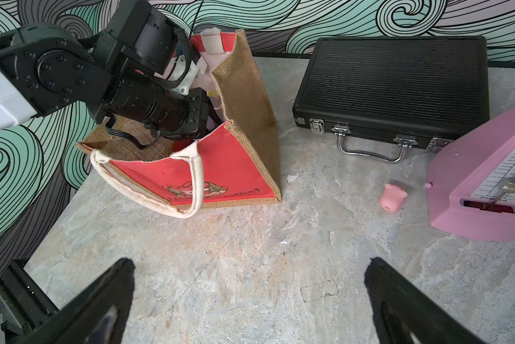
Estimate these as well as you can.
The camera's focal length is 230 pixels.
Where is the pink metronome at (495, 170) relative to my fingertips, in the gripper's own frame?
Right by 10.7 inches, down by 2.1 inches, forward by 6.0 inches
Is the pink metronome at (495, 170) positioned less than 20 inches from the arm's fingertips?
Yes
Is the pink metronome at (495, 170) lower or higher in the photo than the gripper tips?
Higher
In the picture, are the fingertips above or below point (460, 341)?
Above
